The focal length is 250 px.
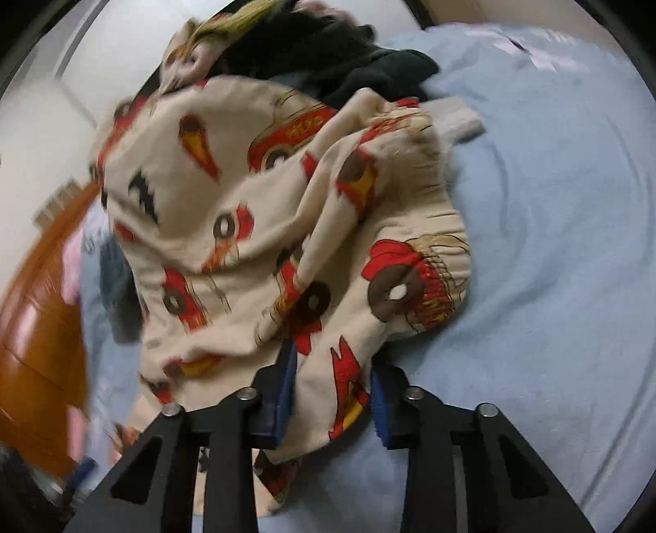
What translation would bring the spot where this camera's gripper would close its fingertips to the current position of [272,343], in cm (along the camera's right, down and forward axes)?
(-3.3, 0.0, 1.2)

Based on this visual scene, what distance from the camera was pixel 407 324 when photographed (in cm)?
9.5

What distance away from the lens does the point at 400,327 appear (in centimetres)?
9.5

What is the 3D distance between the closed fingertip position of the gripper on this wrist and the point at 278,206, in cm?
9.5

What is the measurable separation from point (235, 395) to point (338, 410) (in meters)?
0.040

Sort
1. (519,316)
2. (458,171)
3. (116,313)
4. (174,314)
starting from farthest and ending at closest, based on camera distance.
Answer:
(116,313)
(174,314)
(458,171)
(519,316)

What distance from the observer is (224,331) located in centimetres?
15.1

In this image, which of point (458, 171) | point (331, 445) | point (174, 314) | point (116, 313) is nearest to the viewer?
point (331, 445)

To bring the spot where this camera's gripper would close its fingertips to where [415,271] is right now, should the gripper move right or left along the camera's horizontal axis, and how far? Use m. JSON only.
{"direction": "right", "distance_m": 0.031}

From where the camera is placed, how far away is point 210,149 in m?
0.162

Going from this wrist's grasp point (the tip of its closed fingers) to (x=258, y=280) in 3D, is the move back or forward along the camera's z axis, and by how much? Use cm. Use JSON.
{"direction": "forward", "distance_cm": 2.9}

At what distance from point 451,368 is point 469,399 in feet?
0.054

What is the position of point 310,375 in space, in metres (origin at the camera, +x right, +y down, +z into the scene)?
(-0.007, 0.037, 0.094)

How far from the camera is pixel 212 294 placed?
6.48 inches

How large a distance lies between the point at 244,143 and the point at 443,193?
15.2 centimetres

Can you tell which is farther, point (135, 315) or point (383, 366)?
point (135, 315)

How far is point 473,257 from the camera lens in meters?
0.110

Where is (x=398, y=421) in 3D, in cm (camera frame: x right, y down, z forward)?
(2.2, 4.3, 6.8)

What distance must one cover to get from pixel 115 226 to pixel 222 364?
147mm

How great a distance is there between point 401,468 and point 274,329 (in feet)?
0.325

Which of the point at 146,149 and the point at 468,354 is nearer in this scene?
the point at 468,354

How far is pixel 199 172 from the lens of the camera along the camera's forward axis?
165 millimetres

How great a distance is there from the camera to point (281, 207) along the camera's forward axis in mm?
155

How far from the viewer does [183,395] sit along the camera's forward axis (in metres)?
0.159

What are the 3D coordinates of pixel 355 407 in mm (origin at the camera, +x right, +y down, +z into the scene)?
(12, 52, 95)

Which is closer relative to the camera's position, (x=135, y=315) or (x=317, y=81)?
(x=317, y=81)

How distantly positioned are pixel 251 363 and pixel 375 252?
9.7 centimetres
